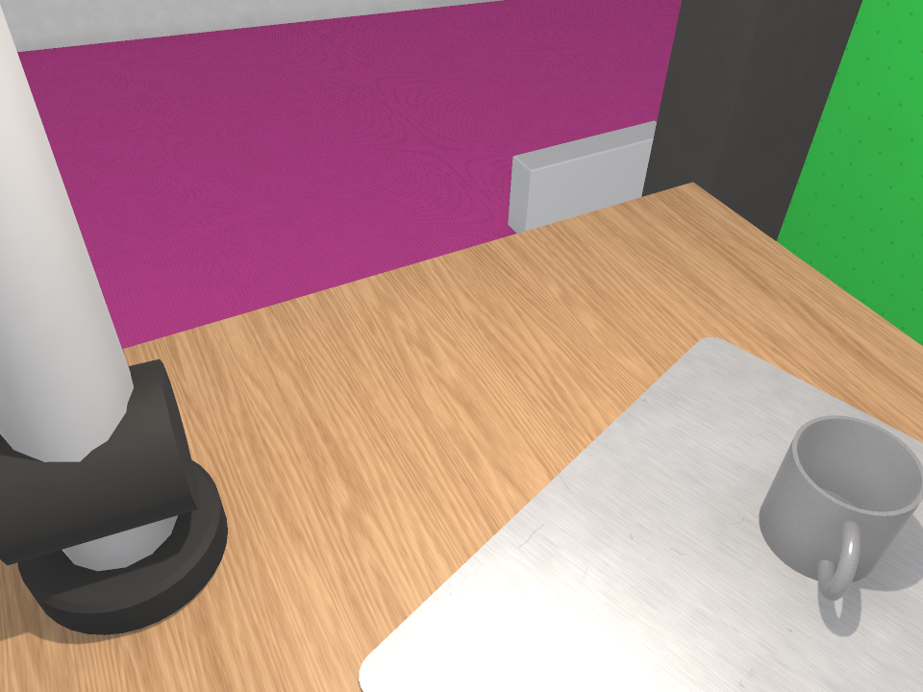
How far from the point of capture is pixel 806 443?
54.6 centimetres

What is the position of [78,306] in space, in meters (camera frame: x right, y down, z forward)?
(-0.193, -0.020, 0.392)

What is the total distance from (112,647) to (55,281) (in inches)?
9.78

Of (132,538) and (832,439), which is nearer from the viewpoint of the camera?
(132,538)

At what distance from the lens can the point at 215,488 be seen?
540 mm

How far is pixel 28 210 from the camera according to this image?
0.354 metres

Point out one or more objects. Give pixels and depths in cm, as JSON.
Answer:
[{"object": "mug", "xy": [853, 479], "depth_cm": 56.2}]

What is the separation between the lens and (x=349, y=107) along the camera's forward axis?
2706mm

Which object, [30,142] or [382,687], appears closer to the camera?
[30,142]

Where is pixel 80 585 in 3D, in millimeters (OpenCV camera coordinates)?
(-236, 148, 480)

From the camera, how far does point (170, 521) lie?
1.663 feet

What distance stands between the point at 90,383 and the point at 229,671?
0.200 metres

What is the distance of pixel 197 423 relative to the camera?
62.6 centimetres

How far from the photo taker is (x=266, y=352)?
0.688 meters

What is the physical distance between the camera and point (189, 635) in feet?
1.622

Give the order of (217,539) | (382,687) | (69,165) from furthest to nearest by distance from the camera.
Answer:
(69,165)
(217,539)
(382,687)

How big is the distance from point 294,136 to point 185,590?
7.345 feet

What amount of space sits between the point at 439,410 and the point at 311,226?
1.622 meters
